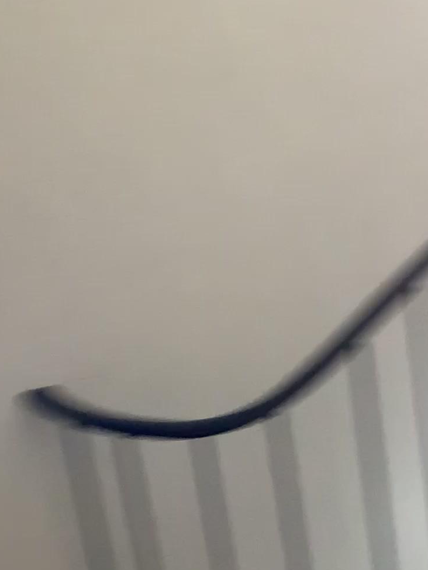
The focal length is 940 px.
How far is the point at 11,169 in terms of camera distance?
5.88 feet

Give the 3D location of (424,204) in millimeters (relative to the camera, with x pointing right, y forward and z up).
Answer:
(475, 2117, 182)

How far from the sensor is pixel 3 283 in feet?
6.03

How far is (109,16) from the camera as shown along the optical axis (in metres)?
1.79

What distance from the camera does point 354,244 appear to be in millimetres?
2079

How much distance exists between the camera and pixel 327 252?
206 centimetres

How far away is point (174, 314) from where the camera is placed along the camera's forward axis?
197 cm

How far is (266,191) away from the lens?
1.98 metres

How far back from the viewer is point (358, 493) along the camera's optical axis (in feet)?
7.29

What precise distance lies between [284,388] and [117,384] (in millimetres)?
366

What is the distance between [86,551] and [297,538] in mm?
510

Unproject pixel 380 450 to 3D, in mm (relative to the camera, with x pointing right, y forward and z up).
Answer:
(396, 2232, -392)

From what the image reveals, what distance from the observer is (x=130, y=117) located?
1.85m

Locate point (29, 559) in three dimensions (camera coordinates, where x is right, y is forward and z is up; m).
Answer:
(-0.39, 1.98, -0.58)
